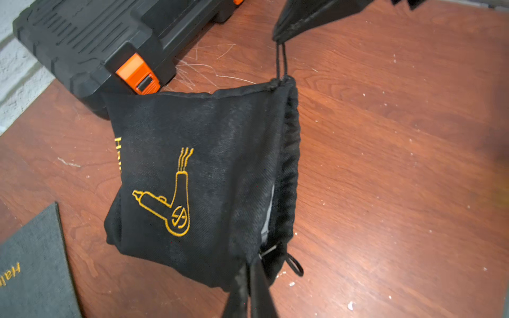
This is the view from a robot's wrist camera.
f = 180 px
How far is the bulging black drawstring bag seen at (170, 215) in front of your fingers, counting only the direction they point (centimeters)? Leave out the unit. 6.8
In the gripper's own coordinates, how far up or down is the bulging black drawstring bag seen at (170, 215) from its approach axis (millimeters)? 30 down
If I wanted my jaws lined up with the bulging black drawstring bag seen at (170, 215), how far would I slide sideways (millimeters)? 76 to the left
